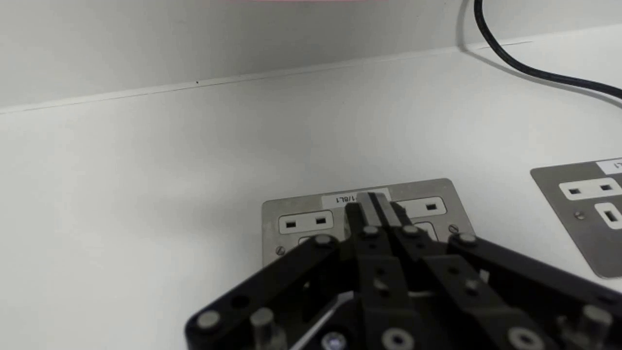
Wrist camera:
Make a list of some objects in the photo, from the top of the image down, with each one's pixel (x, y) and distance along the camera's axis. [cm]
- black cable: [482, 25]; 30.9 cm
- metal power socket: [586, 197]; 23.5 cm
- metal power socket: [435, 206]; 24.1 cm

